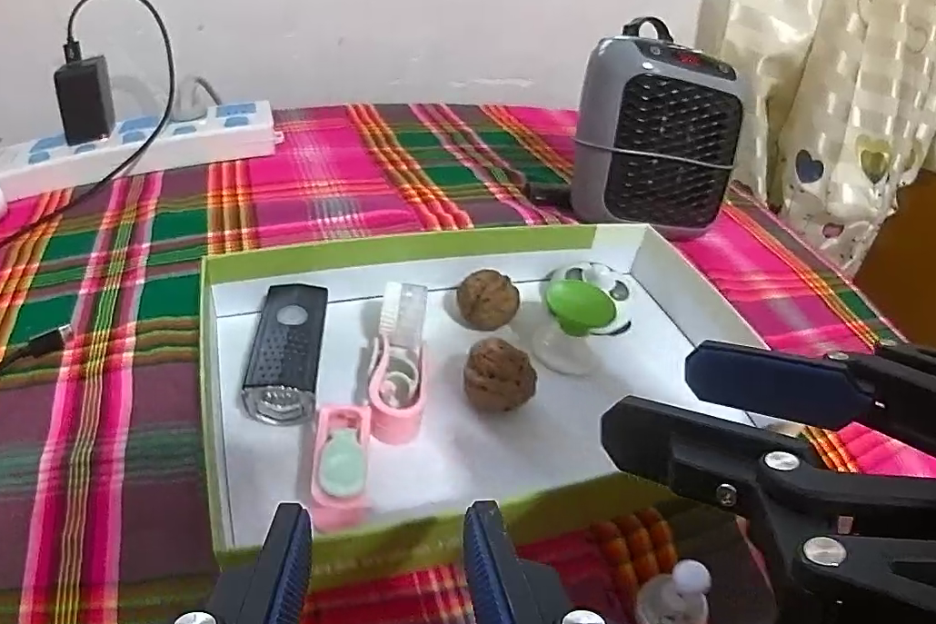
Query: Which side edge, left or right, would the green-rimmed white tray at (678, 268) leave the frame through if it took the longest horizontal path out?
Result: Left
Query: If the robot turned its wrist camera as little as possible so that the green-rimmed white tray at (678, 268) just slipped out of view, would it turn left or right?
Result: Left
